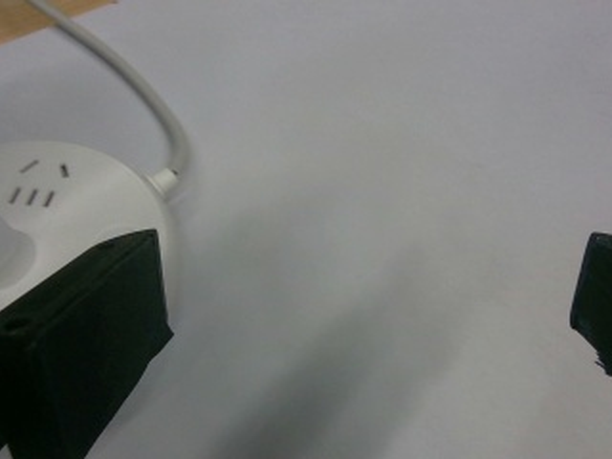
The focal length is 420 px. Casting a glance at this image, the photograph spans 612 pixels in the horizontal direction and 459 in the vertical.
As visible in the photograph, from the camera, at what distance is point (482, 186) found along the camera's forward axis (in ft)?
0.75

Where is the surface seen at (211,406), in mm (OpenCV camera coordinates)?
(-36, 68, 162)

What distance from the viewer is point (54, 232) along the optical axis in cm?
16.1

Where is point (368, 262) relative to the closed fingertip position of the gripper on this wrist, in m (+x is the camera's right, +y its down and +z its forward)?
(0.014, 0.009, 0.086)

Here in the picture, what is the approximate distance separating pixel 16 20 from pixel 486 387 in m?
0.36

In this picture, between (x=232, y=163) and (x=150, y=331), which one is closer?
(x=150, y=331)

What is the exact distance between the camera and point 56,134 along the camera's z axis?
222mm

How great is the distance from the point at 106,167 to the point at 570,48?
1.086 ft

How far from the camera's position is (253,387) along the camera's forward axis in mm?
167

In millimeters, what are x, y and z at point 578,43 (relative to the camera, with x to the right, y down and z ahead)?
(211, -145, 308)

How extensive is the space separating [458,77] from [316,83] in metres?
0.10

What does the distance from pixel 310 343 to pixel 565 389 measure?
11.4 centimetres

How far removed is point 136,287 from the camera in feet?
0.26

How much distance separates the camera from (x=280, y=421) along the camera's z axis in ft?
0.53

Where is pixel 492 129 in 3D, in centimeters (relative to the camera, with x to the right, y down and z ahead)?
(11.7, -6.3, 25.3)

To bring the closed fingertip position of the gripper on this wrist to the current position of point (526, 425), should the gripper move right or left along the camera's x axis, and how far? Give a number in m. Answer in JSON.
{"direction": "right", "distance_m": 0.076}

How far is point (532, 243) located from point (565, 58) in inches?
6.89

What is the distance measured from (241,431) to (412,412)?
0.07 meters

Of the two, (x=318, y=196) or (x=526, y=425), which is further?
(x=318, y=196)

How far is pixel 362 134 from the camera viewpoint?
0.24 m

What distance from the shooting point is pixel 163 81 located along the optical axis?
0.25 meters

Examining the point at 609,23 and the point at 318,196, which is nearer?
the point at 318,196

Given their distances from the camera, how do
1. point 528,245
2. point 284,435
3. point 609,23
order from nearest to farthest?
point 284,435
point 528,245
point 609,23

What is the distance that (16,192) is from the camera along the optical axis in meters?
0.17

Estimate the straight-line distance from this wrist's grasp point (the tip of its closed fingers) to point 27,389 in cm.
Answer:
7.8

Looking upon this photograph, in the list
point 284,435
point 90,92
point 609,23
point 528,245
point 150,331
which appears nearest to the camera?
point 150,331

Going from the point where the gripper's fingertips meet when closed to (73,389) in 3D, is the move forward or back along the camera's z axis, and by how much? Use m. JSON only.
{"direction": "back", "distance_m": 0.049}
